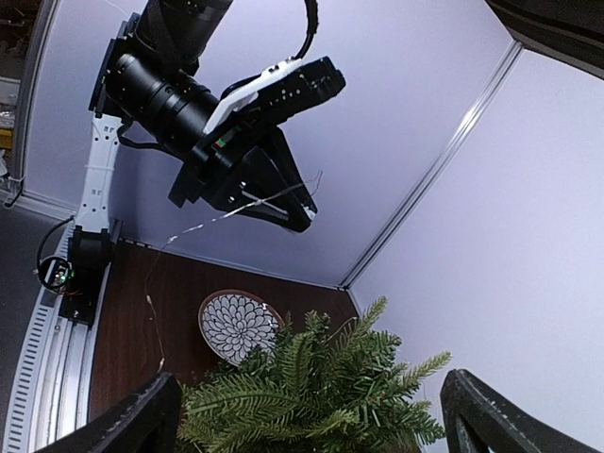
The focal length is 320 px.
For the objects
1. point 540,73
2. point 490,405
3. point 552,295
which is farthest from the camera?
point 540,73

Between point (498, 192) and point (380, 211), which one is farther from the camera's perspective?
point (380, 211)

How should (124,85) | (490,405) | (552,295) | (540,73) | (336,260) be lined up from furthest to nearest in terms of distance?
(336,260), (540,73), (552,295), (124,85), (490,405)

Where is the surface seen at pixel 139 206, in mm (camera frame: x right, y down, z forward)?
(-403, -43, 700)

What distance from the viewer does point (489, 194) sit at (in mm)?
710

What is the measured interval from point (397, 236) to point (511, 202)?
0.38 metres

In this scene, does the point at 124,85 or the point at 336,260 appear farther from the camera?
the point at 336,260

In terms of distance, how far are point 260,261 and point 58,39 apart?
2.500 feet

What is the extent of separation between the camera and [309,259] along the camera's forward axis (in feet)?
3.15

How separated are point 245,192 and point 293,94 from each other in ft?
0.29

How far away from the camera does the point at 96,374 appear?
1.342 ft

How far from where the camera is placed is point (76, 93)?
494mm

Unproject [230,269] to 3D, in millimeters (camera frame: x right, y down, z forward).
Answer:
(-197, 117, 811)

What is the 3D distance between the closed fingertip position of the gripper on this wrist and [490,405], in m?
0.05

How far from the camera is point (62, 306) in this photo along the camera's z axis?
450 mm

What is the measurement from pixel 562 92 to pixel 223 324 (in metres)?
0.96

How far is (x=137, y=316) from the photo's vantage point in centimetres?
54.8

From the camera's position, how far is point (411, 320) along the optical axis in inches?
32.36

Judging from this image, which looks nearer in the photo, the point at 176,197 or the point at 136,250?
the point at 176,197

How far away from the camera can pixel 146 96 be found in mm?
205

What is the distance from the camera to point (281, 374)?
20.6 centimetres

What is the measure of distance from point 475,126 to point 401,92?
25.6 cm

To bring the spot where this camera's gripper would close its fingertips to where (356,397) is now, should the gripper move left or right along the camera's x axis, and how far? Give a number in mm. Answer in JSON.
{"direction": "right", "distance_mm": 38}

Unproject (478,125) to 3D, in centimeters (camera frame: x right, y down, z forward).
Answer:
(47.8, -27.7, 77.8)

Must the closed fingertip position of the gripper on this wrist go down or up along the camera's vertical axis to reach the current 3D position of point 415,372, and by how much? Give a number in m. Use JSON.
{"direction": "down", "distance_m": 0.076}

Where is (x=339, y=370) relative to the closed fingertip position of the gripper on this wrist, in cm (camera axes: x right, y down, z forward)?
(2.5, 6.4, 14.8)

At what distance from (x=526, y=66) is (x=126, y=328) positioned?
1.13 meters
